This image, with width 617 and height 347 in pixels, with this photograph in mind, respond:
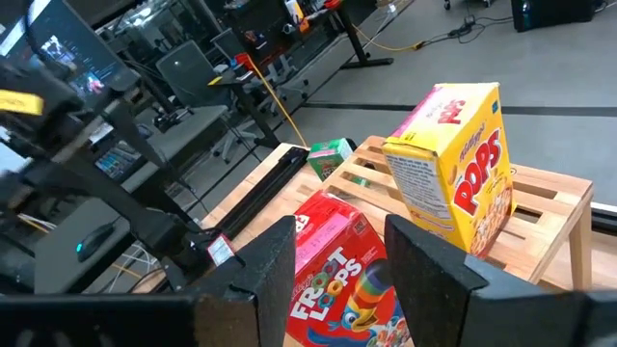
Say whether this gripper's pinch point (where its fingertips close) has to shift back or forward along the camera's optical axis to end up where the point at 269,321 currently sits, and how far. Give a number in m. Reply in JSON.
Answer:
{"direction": "back", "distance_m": 0.041}

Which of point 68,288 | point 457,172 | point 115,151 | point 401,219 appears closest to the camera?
point 401,219

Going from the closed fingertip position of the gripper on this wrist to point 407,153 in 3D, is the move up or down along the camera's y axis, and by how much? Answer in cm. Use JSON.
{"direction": "up", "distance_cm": 3.0}

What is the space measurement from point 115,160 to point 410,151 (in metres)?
1.212

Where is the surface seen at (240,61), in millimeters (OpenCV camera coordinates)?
(-601, -915, 2532)

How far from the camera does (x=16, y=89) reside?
0.934 feet

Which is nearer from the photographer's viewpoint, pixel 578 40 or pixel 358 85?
pixel 578 40

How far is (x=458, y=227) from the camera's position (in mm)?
204

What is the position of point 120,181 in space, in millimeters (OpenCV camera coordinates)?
(-613, 26, 979)

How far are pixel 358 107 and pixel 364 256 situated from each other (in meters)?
2.731

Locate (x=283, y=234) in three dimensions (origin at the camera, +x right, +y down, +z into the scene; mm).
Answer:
(-8, 17, 86)

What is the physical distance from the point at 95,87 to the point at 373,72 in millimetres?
2632

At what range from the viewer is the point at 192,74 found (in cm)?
315.4

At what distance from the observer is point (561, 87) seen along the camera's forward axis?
177.3 centimetres

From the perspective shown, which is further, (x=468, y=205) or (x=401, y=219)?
(x=468, y=205)

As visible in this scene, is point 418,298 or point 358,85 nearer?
point 418,298

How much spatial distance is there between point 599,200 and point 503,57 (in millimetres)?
1486

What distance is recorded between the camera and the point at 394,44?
3.479 m

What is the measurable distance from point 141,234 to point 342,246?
54.4cm

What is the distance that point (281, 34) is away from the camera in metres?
2.478

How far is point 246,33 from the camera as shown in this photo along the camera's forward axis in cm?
229.0

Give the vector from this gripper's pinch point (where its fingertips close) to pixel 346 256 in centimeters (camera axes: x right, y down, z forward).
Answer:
(0.7, 2.8, 6.3)

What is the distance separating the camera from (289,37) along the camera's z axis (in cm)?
252.1

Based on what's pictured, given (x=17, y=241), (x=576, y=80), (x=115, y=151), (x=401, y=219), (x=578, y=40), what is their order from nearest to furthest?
(x=401, y=219)
(x=115, y=151)
(x=576, y=80)
(x=578, y=40)
(x=17, y=241)

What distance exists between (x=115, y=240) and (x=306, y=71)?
3.675m

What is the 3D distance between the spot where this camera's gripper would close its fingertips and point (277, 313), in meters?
0.042

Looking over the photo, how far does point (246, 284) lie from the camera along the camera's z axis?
0.197 ft
